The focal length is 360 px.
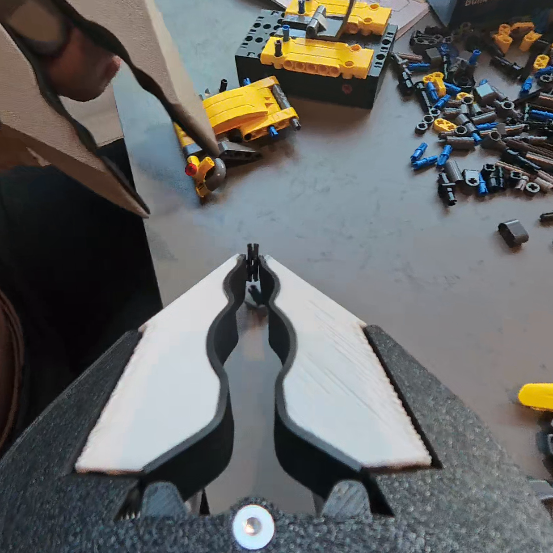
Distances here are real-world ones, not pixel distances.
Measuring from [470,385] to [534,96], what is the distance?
0.21 meters

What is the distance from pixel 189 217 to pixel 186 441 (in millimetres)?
189

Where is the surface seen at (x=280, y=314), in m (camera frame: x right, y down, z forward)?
(0.001, 0.011, 0.102)

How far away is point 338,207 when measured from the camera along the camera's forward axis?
234mm

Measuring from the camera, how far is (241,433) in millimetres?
173

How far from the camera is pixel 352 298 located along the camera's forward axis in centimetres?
20.5

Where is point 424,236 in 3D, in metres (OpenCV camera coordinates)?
(0.087, -0.023, 0.221)

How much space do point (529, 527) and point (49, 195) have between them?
0.44 meters

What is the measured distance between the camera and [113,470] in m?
0.06

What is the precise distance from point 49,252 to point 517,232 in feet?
1.28

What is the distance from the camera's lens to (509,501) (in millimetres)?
59

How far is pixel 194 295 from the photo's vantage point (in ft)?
0.36

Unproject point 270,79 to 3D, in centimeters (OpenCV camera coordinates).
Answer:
(-0.6, -13.5, 25.8)

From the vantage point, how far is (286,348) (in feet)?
0.33

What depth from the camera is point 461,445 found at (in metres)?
0.07

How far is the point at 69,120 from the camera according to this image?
0.14 metres
